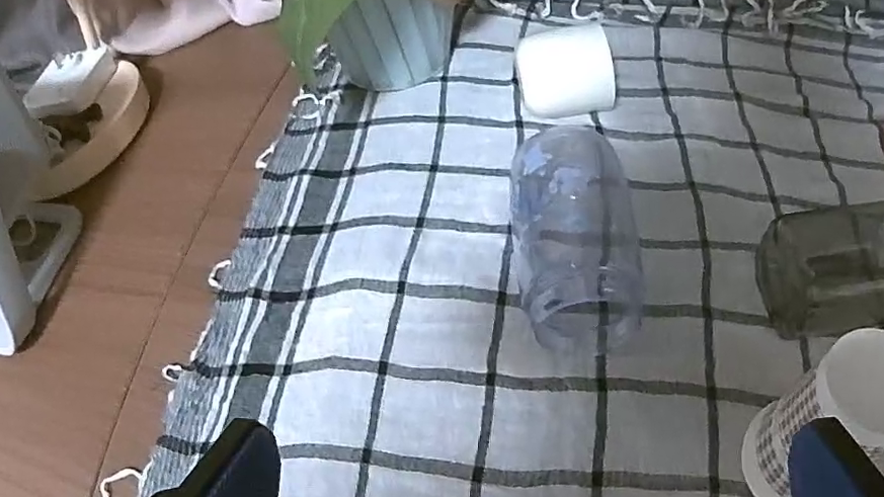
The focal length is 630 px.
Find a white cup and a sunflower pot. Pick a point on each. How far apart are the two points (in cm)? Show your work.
White cup: at (566, 71), depth ≈ 43.2 cm
Sunflower pot: at (389, 5), depth ≈ 42.7 cm
Difference in the image plane ≈ 14.0 cm
Depth difference = 43.2 - 42.7 = 0.5 cm
Distance = √(difference in the image plane² + depth difference²) = √(14.0² + 0.5²) = 14.0 cm
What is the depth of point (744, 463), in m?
0.299
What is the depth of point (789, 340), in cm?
34.5
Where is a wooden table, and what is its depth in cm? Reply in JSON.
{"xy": [65, 369], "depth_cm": 33.8}
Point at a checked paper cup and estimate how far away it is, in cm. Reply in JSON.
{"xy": [874, 385], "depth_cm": 22.7}
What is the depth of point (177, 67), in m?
0.561
